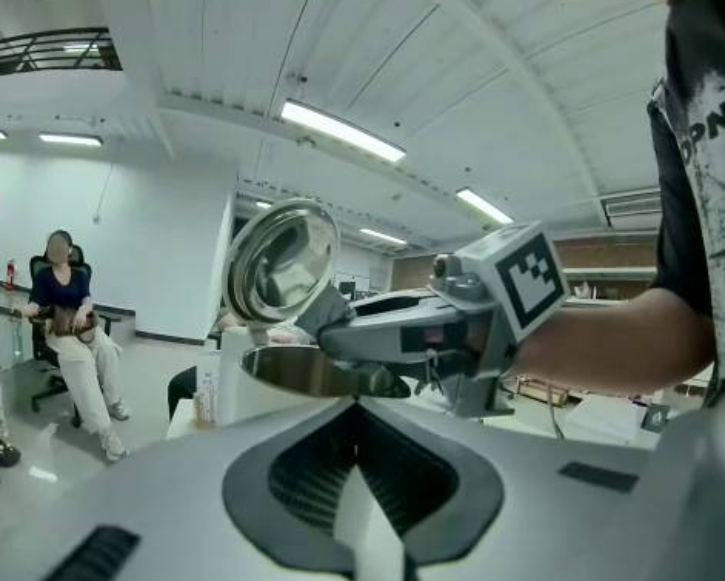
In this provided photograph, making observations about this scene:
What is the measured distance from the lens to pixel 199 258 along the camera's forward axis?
9.757 feet

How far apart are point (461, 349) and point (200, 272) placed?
375.8 centimetres

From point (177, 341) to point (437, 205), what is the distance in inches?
189.21

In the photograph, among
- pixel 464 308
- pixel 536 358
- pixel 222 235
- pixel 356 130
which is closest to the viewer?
pixel 464 308

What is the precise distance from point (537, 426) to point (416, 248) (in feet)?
14.15

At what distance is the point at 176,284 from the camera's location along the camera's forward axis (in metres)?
2.81

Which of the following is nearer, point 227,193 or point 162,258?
point 162,258

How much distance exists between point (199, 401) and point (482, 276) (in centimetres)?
48.6

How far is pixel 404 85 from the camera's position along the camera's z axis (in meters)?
1.61

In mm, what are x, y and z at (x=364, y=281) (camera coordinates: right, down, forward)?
(35, -214, 5358)

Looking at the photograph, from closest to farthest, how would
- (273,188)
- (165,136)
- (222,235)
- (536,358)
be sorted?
(536,358) → (165,136) → (222,235) → (273,188)

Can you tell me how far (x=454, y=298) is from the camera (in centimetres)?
17.9

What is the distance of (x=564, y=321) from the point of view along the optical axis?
169mm

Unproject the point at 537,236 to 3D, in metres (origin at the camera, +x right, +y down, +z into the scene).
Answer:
(0.130, -0.039, 0.146)

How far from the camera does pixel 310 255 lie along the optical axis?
0.705ft

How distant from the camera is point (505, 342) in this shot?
0.522ft

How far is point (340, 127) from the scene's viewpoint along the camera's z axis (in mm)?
1748

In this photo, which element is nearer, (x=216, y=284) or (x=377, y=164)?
(x=377, y=164)

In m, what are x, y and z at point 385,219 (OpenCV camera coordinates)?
(0.524, -1.599, 5.079)

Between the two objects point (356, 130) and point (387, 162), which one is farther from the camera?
point (387, 162)

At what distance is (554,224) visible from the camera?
340.5 cm

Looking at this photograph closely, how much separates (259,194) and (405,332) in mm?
4734

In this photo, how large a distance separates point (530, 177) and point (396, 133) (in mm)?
1877
